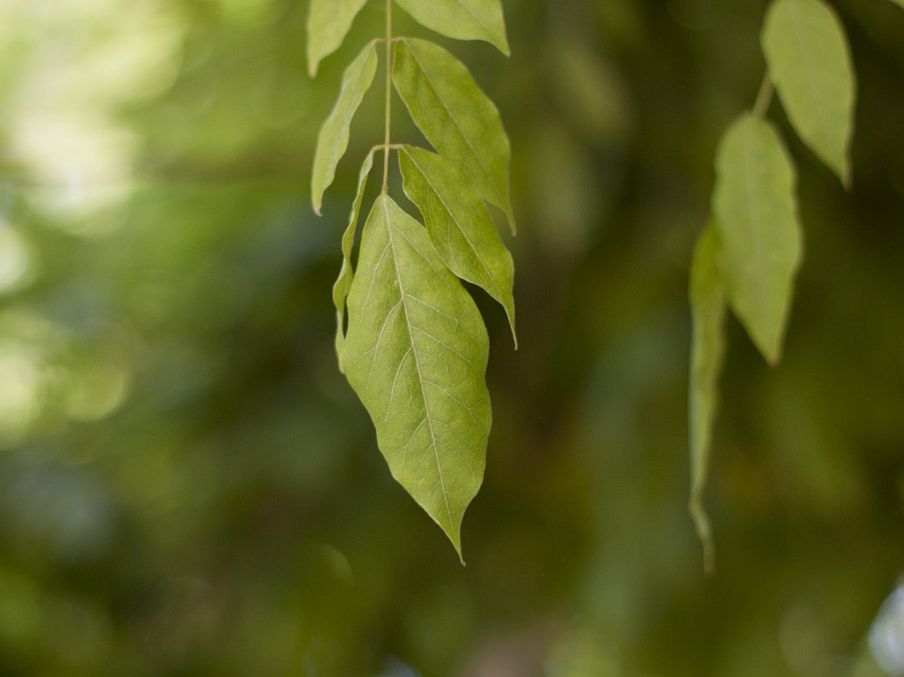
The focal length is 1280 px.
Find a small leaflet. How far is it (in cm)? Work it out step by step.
Pixel: (419, 365)
Edge pixels: (383, 195), (460, 555)
Span in the image = √((460 - 383)² + (555 - 195)²) = 368 px
True span ≈ 6.2 cm
Distance = focal length × true span / span in the image = 1280 × 6.2 / 368 = 21.6 cm
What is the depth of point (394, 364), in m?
0.216
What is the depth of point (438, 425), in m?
0.216
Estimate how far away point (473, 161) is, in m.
0.225
